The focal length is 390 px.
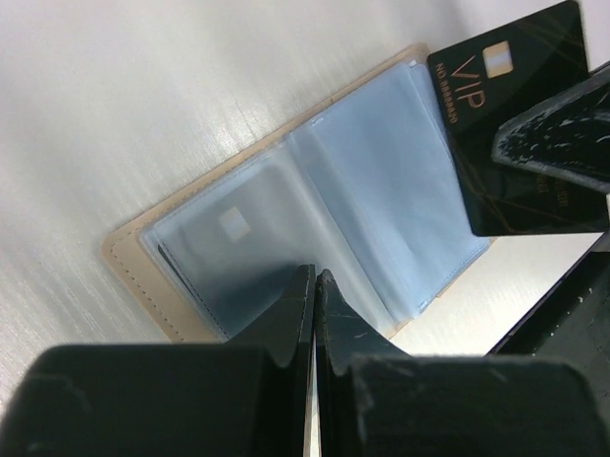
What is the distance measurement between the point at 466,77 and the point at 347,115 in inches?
2.03

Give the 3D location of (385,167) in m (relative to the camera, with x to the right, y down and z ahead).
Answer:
(0.034, -0.025, 0.160)

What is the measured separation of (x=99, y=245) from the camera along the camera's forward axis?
0.417 ft

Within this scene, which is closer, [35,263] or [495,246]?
[35,263]

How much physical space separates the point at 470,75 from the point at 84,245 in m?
0.157

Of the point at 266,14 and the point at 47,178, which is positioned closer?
the point at 47,178

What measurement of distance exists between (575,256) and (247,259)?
20.3 centimetres

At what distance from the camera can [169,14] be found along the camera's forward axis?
0.435 feet

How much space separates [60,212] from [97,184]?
0.014 meters

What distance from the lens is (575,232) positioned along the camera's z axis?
0.152m

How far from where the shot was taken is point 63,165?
122 mm

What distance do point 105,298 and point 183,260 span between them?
2.8 centimetres

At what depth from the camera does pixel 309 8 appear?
0.501 ft

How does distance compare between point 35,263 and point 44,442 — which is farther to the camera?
point 35,263

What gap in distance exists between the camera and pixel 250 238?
0.469 feet

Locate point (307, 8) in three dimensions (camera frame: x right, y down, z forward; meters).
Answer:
(0.001, -0.087, 0.152)

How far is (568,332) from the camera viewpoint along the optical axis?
22.3 centimetres

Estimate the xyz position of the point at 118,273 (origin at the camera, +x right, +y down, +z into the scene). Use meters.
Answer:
(-0.062, 0.015, 0.130)

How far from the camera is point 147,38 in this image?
0.130 m

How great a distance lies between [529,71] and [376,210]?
76mm

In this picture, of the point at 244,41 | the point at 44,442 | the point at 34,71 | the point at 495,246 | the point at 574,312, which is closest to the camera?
the point at 44,442

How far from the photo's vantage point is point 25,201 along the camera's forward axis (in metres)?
0.119

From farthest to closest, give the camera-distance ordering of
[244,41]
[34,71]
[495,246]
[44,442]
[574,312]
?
[574,312]
[495,246]
[244,41]
[34,71]
[44,442]
